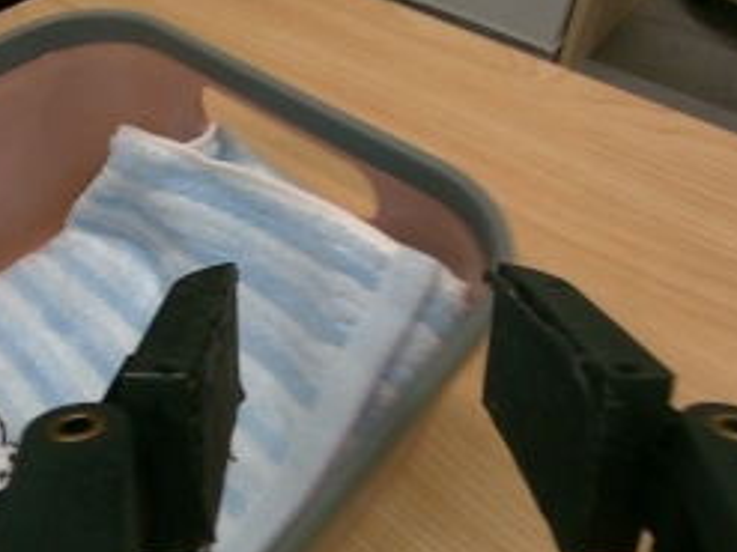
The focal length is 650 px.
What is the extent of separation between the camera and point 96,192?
0.744 feet

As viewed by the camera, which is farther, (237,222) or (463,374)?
(463,374)

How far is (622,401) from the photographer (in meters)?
0.07

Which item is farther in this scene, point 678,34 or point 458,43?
point 678,34

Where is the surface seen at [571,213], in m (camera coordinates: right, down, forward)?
(0.091, -0.028, 0.303)

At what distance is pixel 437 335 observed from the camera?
17.5 cm

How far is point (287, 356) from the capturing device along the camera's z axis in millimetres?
189

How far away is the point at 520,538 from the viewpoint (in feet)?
0.68

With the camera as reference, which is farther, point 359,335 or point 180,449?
point 359,335

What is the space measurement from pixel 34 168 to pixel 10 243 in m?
0.03

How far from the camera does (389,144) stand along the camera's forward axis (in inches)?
7.41

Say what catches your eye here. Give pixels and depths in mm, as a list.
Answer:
- towel (126,287): 222 mm

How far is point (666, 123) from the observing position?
1.156 feet

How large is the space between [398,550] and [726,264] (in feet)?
0.62

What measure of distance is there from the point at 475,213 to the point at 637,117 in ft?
0.74

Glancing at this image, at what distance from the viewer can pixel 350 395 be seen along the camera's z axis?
0.556 feet

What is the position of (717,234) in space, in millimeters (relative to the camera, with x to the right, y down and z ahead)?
(153, -18, 300)

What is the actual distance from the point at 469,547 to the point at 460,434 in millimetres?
38
